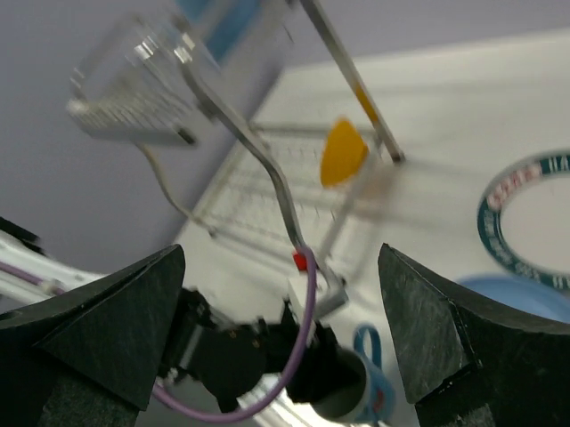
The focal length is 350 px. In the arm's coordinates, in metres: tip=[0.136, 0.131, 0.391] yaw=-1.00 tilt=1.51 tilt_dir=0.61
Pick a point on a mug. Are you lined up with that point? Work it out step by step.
Mug: at (367, 402)
Going straight down, the gripper lands at: (468, 389)
Error right in the image: about -0.081 m
Error up in the image: about -0.022 m
Image right, in the arm's axes = (cos(yaw), sin(yaw)) = (cos(-1.00), sin(-1.00)) = (0.540, -0.841)
Image up, in the arm's axes = (-sin(yaw), cos(yaw)) = (0.841, 0.540)
Move = error right * image right + error up * image up = -0.081 * (0.540, -0.841) + (-0.022) * (0.841, 0.540) = (-0.062, 0.056) m
New position = tip + move = (0.136, 0.131) + (-0.062, 0.056) = (0.074, 0.187) m
Distance to move = sqrt((-0.062)^2 + 0.056^2) = 0.084 m
Lined up (within 0.02 m)? 0.084 >= 0.02, so no
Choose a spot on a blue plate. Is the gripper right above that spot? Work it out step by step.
Blue plate: at (521, 294)
Going straight down, the gripper lands at: (468, 389)
Error right in the image: about 0.089 m
Error up in the image: about 0.096 m
Image right, in the arm's axes = (cos(yaw), sin(yaw)) = (cos(-1.00), sin(-1.00)) = (0.540, -0.841)
Image up, in the arm's axes = (-sin(yaw), cos(yaw)) = (0.841, 0.540)
Move = error right * image right + error up * image up = 0.089 * (0.540, -0.841) + 0.096 * (0.841, 0.540) = (0.129, -0.023) m
New position = tip + move = (0.136, 0.131) + (0.129, -0.023) = (0.265, 0.108) m
Distance to move = sqrt(0.129^2 + (-0.023)^2) = 0.131 m
Lined up (within 0.02 m)? 0.131 >= 0.02, so no
